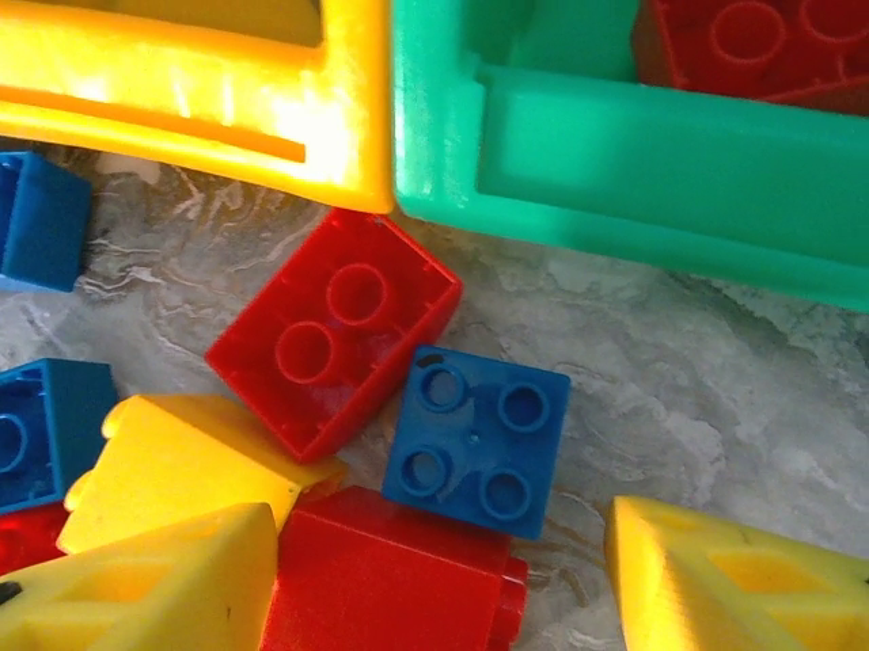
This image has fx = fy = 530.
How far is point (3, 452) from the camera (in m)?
0.121
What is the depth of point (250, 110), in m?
0.099
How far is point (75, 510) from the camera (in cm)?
10.2
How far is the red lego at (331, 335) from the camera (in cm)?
10.6
